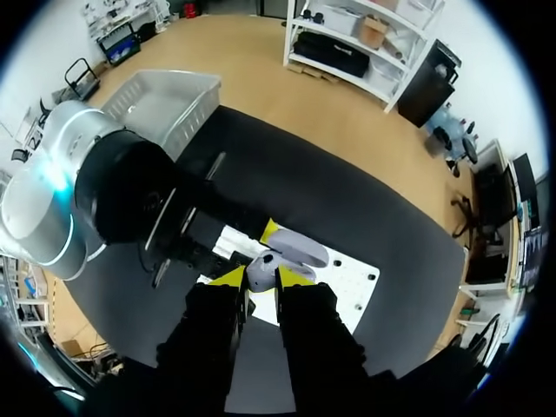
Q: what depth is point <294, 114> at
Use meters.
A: 1.317
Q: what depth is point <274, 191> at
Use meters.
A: 0.331
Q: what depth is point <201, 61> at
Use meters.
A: 1.525
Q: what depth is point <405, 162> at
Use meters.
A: 1.245
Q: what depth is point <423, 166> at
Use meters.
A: 1.247
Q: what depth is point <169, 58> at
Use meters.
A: 1.581
